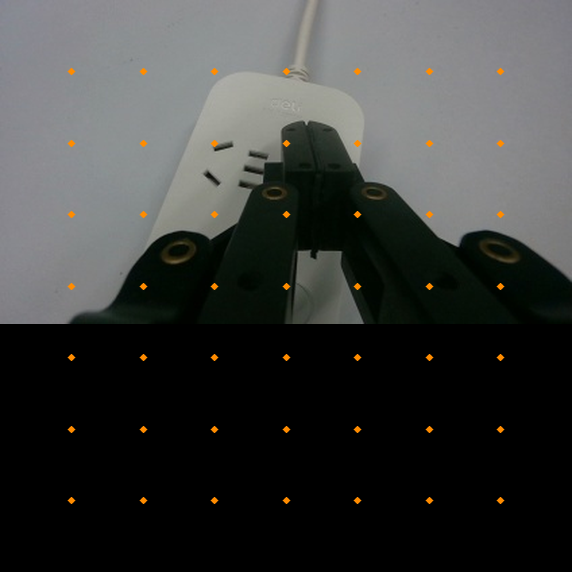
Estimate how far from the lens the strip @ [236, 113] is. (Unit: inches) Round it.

It's roughly 5 in from the lens.

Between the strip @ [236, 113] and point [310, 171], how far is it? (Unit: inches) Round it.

2 in or so.

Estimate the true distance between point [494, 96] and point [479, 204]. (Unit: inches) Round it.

They're about 3 in apart.

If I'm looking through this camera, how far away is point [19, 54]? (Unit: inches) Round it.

Close to 7 in.

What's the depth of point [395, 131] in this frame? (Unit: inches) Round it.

The depth is 6 in.

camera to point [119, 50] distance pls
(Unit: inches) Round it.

The camera is 7 in from point [119, 50].

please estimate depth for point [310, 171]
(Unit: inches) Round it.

About 3 in from the camera.

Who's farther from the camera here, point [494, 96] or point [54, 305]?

Point [494, 96].

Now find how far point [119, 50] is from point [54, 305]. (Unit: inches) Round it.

Best guess: 6 in.

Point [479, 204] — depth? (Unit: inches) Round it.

About 6 in from the camera.

